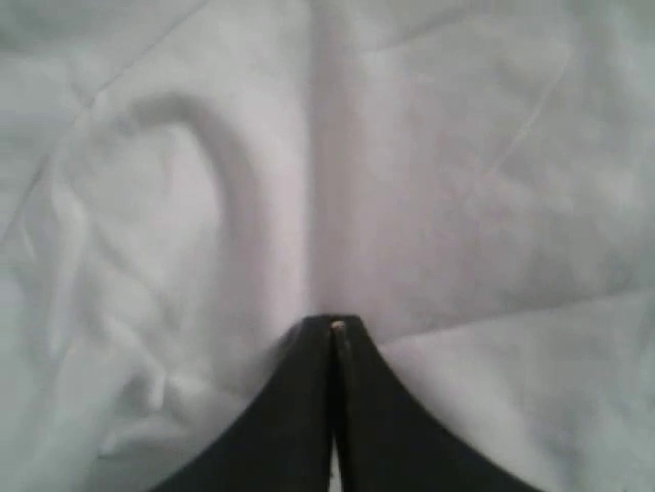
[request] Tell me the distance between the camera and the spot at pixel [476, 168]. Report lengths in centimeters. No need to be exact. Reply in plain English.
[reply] The depth at the spot at pixel [476, 168] is 12cm.
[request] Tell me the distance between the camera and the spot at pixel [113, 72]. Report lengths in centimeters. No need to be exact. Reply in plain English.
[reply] The depth at the spot at pixel [113, 72] is 11cm.
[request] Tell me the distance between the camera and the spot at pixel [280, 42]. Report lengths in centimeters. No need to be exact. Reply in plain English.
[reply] The depth at the spot at pixel [280, 42] is 11cm.
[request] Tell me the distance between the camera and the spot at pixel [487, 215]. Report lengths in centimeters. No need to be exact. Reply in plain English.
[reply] The depth at the spot at pixel [487, 215] is 12cm.
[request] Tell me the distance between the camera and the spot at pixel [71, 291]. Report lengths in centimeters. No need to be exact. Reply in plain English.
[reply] The depth at the spot at pixel [71, 291] is 11cm.
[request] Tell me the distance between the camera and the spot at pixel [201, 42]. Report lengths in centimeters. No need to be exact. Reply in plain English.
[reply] The depth at the spot at pixel [201, 42] is 11cm.
